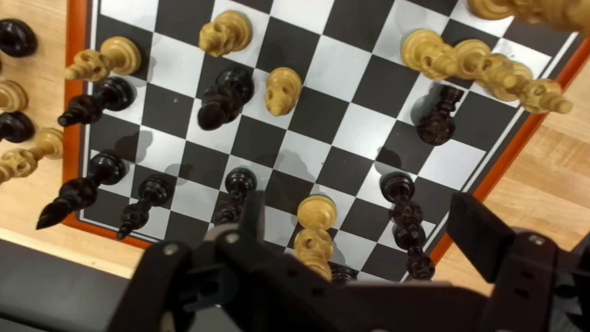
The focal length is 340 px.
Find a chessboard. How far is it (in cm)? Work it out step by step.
Location: (322, 150)
Edges: (65, 140), (526, 140)
Apparent size = 526 - 65 = 461 px
Physical size: about 39.9 cm
Distance = focal length * physical size / apparent size = 340 * 39.9 / 461 = 29.4 cm
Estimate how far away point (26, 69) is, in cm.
29.4
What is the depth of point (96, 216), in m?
0.337
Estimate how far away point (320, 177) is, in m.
0.297
